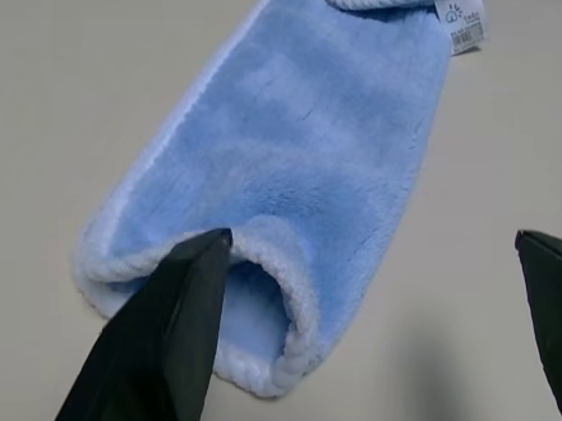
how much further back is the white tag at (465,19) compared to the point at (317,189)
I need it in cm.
4.7
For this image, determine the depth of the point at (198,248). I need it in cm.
10.7
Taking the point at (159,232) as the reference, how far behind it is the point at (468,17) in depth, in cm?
4.9
